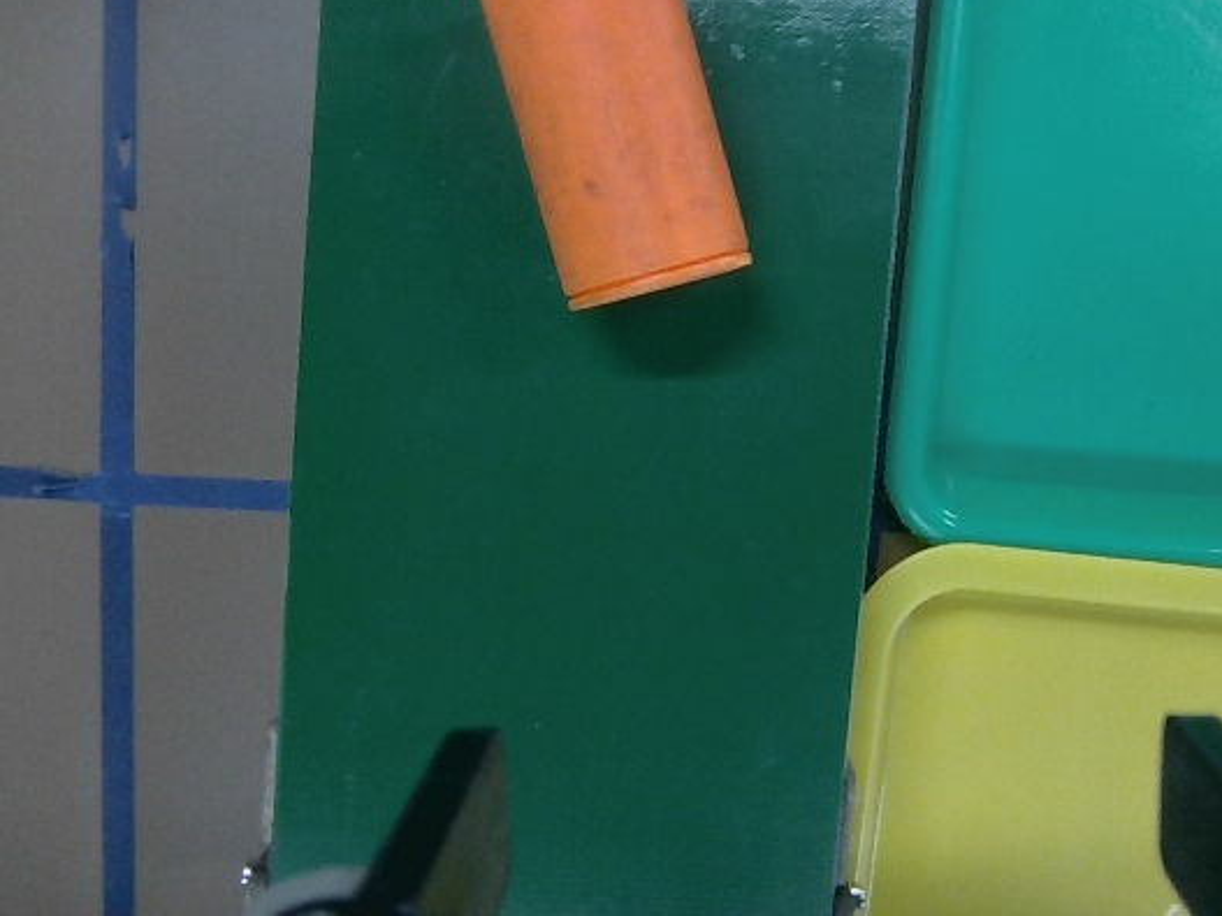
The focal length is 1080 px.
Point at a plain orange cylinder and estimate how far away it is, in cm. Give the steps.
Position in the image: (585, 1)
Edge pixels: (520, 132), (704, 84)
Apparent size = √((704 - 520)² + (132 - 84)²) = 190 px
True size ≈ 4.4 cm
Depth = focal length × true size / apparent size = 1080 × 4.4 / 190 = 25.0 cm
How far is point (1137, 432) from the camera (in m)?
0.36
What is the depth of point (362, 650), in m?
0.28
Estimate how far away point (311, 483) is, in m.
0.27
